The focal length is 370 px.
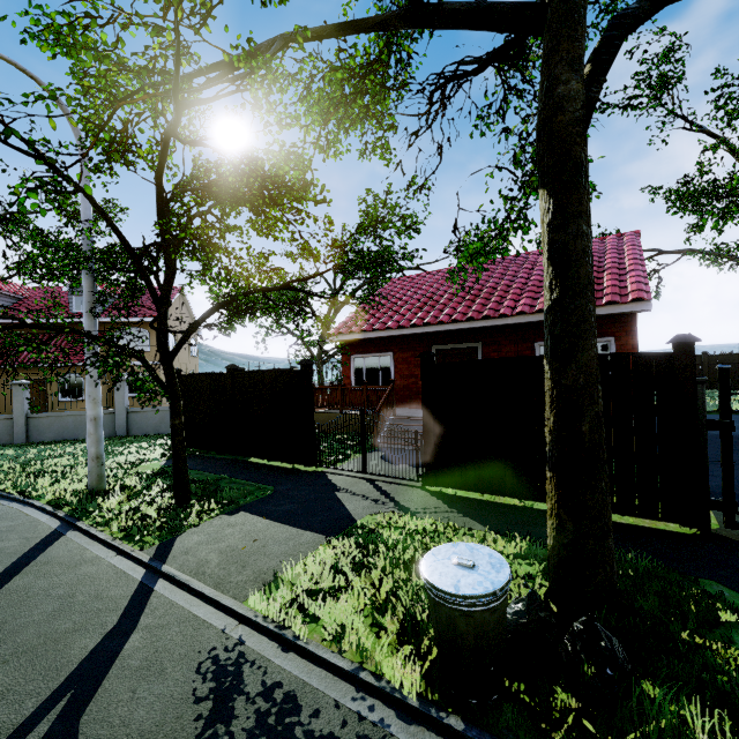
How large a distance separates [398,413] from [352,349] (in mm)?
4118

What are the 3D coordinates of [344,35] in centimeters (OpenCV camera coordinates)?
(-39, -529, 584)

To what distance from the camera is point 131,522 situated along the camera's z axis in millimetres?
6426

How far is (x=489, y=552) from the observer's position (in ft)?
9.77

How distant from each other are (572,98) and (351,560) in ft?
18.3

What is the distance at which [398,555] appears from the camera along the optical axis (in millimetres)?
4527

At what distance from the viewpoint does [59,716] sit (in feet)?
9.07

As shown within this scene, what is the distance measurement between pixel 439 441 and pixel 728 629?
4.27 metres

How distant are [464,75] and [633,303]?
6996 mm

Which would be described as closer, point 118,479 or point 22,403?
point 118,479

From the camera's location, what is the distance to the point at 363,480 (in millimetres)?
7906

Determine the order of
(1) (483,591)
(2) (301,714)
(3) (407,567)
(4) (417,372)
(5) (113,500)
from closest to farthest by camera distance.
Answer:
1. (1) (483,591)
2. (2) (301,714)
3. (3) (407,567)
4. (5) (113,500)
5. (4) (417,372)

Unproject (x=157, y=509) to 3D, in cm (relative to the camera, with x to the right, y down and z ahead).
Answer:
(-396, 262, 691)

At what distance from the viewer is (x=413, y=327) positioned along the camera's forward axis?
1280cm

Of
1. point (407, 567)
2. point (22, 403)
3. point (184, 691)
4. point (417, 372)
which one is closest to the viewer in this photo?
point (184, 691)

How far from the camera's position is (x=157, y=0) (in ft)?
10.8

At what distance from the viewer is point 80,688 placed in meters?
3.01

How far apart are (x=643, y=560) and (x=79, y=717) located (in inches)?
216

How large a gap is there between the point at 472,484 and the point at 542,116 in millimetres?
5488

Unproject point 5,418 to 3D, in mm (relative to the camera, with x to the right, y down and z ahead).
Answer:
(-14674, 1977, 14883)

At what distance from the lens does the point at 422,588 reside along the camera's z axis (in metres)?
3.75

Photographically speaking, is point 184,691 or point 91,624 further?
point 91,624

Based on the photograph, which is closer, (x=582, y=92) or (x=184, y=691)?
(x=184, y=691)
